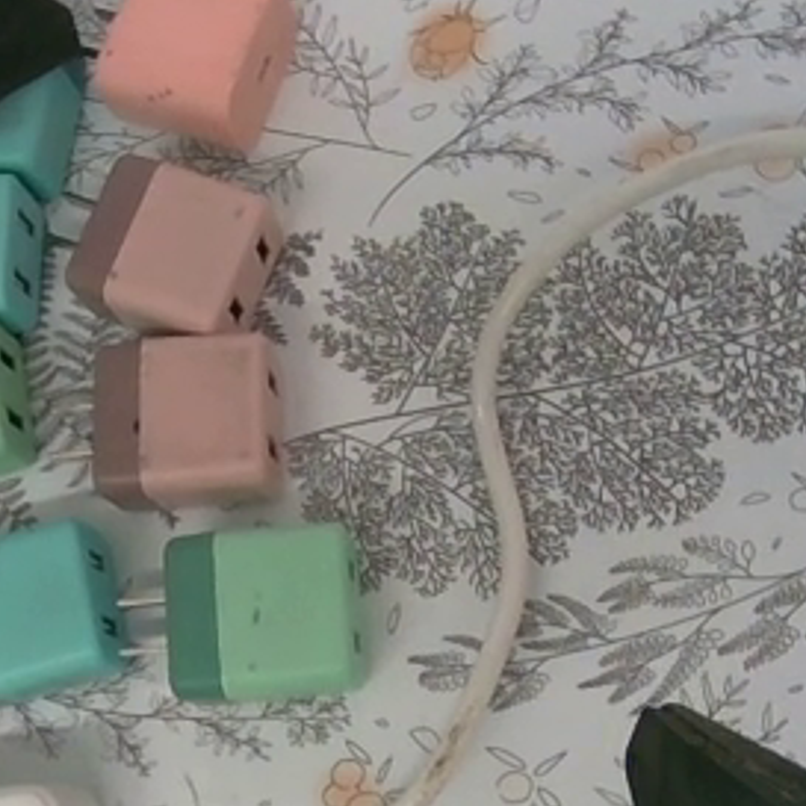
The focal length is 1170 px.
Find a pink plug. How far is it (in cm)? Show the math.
Position in the image: (202, 42)
Endpoints: (111, 29), (285, 73)
Size in the image = √((285 − 111)² + (73 − 29)²) = 179 px
True size ≈ 4.9 cm
Depth = focal length × true size / size in the image = 1170 × 4.9 / 179 = 32.0 cm
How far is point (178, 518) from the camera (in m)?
0.316
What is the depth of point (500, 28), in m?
0.319
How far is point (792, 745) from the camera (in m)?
0.270
